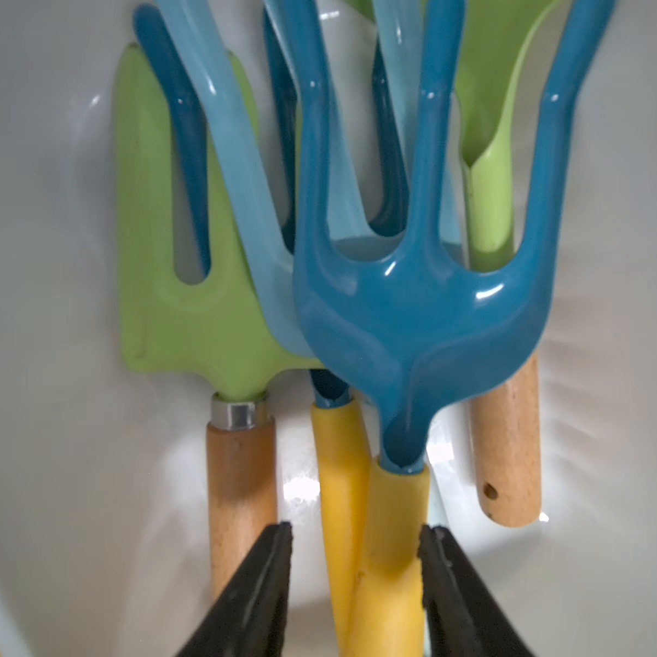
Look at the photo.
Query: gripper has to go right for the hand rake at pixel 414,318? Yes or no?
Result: yes
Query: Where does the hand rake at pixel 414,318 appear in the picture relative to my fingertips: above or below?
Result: above
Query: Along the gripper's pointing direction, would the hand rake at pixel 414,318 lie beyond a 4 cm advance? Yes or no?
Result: no
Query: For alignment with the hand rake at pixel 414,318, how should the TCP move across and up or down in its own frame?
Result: right: 1.5 cm and up: 5.0 cm
